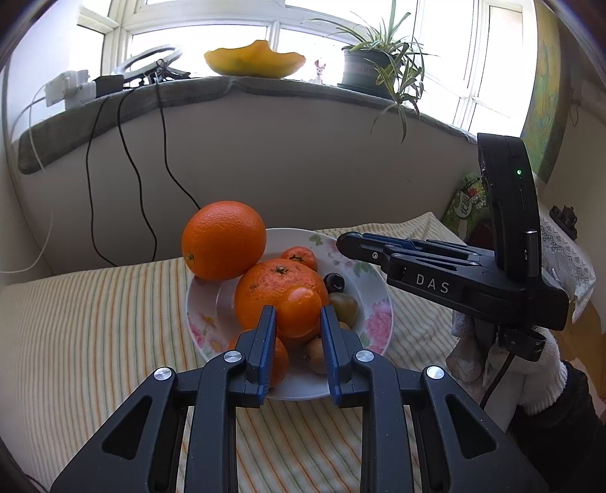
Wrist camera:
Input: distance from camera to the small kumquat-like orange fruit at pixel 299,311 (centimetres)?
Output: Roughly 10.7 cm from the viewpoint.
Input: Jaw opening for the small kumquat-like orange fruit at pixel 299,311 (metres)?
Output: Looks like 0.021 m.
